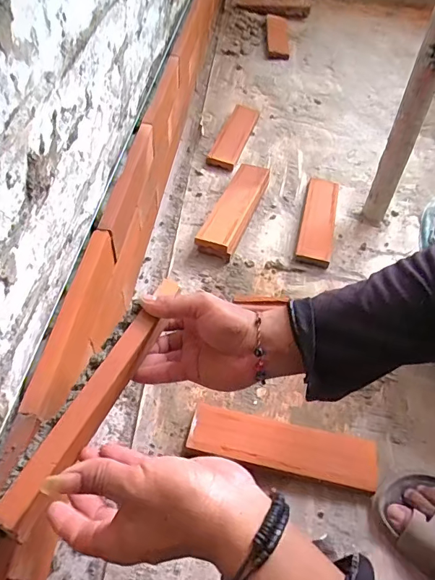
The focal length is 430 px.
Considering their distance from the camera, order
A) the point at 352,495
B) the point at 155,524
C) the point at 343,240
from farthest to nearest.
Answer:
the point at 343,240
the point at 352,495
the point at 155,524

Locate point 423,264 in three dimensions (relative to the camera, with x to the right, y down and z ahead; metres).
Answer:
(0.171, -0.021, 0.356)

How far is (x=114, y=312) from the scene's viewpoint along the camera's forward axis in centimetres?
57.4

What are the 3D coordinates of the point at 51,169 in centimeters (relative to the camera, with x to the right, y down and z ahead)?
(-15.3, -11.1, 39.6)

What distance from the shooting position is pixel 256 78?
1046 mm

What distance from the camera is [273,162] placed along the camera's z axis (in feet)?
2.901

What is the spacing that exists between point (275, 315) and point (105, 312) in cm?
25.2

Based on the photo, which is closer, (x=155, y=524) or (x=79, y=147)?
(x=155, y=524)

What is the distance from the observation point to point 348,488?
0.508 m

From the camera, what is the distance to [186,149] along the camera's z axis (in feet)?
2.933

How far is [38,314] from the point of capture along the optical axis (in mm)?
408

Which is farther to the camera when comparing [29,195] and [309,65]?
[309,65]

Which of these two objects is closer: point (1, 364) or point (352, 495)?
point (1, 364)

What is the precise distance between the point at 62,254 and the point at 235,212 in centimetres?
35.2

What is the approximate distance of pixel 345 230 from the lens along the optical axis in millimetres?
777

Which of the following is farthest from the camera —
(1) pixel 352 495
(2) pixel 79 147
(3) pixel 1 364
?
(1) pixel 352 495

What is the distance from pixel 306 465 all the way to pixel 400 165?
0.498 meters

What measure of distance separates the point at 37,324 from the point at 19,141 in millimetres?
167

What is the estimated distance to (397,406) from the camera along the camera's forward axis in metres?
0.587

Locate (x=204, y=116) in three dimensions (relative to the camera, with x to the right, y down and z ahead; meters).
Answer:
(-0.030, -0.389, 0.962)

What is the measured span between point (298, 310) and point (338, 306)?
0.034 metres

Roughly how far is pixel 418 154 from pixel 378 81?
0.327 meters

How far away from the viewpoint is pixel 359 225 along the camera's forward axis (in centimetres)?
79.4
